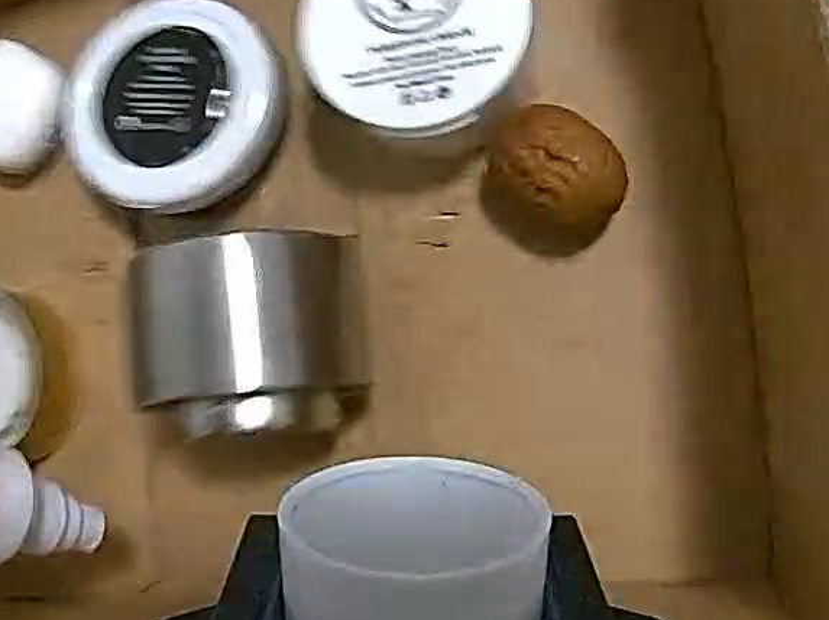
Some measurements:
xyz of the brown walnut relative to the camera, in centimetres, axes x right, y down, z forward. 3.9, -3.6, 23.1
